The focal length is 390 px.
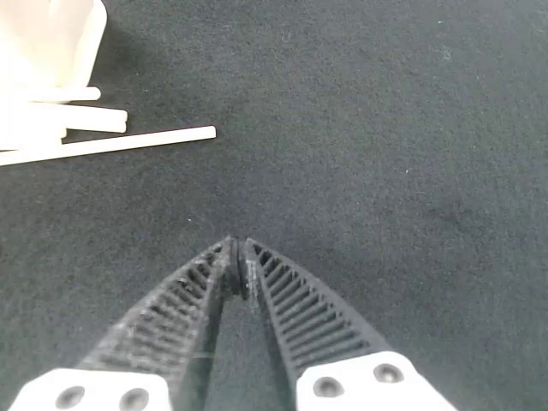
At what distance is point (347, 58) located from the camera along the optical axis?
0.223m

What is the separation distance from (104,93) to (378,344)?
0.548ft

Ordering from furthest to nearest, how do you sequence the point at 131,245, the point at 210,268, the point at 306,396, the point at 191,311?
the point at 131,245 → the point at 210,268 → the point at 191,311 → the point at 306,396

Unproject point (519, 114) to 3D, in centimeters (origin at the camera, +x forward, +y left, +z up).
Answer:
(23.1, -14.8, 5.1)

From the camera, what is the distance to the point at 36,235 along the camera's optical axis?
0.161 m

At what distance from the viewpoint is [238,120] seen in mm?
196

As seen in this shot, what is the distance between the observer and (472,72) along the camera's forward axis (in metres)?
0.236

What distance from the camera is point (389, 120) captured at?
0.698ft

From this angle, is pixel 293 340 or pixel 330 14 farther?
pixel 330 14

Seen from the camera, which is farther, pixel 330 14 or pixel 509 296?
pixel 330 14

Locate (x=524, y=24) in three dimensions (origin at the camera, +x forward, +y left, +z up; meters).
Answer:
(0.260, -0.171, 0.118)

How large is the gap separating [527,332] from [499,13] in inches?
8.05

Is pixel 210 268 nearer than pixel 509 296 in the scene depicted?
Yes

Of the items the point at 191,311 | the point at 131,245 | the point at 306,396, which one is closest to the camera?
the point at 306,396

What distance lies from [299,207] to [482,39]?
0.564 ft

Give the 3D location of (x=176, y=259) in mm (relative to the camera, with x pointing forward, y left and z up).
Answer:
(167, 40, -25)

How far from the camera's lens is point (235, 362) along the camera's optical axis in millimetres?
158

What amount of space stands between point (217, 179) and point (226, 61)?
0.068 meters

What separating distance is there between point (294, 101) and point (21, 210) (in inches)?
5.38

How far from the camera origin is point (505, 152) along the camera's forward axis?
8.62 inches

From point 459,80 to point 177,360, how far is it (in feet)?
0.737

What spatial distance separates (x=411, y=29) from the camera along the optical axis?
240 millimetres

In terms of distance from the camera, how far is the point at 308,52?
0.720ft
